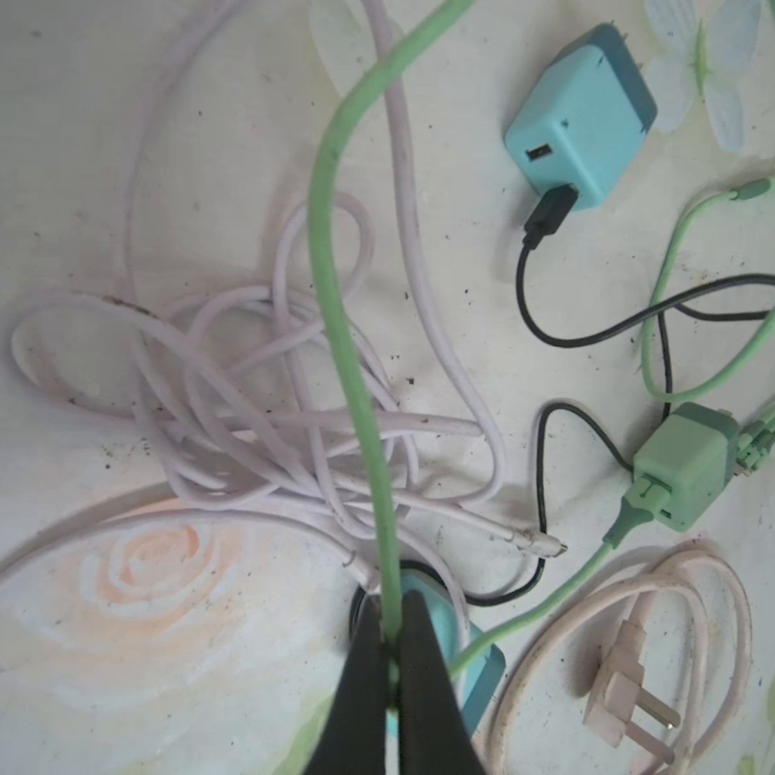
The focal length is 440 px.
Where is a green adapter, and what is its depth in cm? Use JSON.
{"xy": [688, 456], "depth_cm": 19.7}
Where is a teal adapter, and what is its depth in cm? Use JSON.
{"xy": [575, 135], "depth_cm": 15.0}
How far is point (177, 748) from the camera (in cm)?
13.5
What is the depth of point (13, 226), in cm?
10.5
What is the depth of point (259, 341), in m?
0.133
